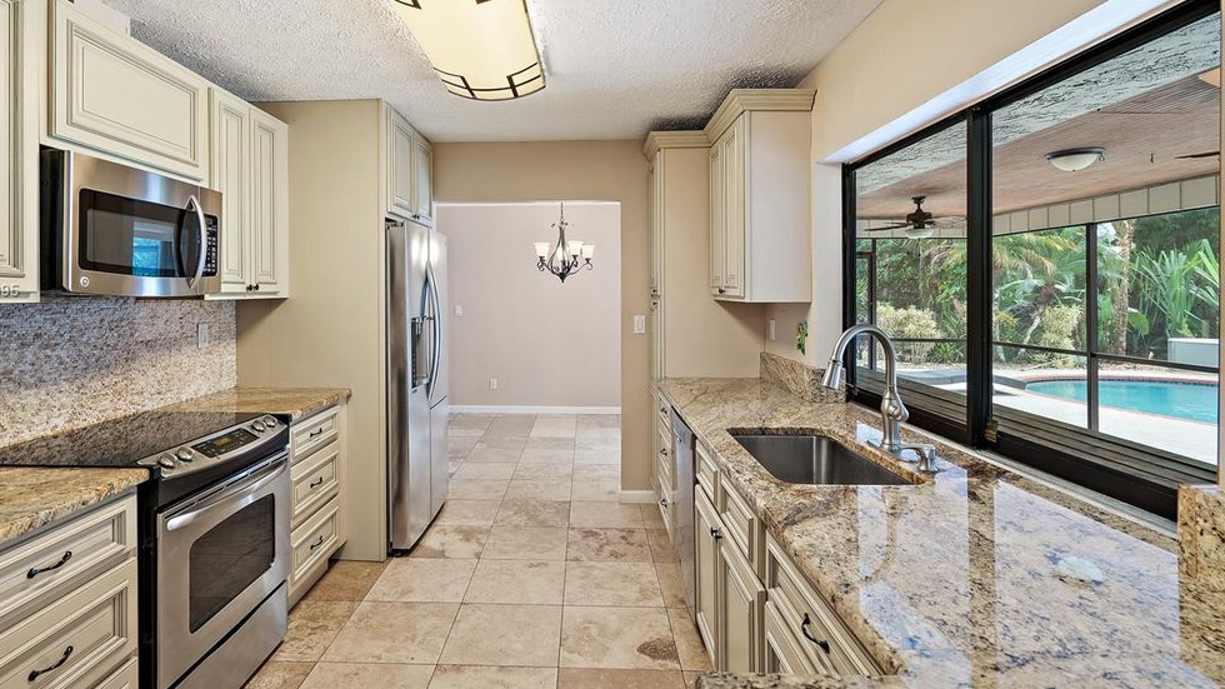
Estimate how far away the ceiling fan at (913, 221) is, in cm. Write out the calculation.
Opposite edges: (868, 233), (925, 195)
True span ≈ 29.2 cm
Apparent span = √((925 − 868)² + (233 − 195)²) = 69 px
Focal length ≈ 620 px
Distance = focal length × true span / apparent span = 620 × 29.2 / 69 = 262.4 cm
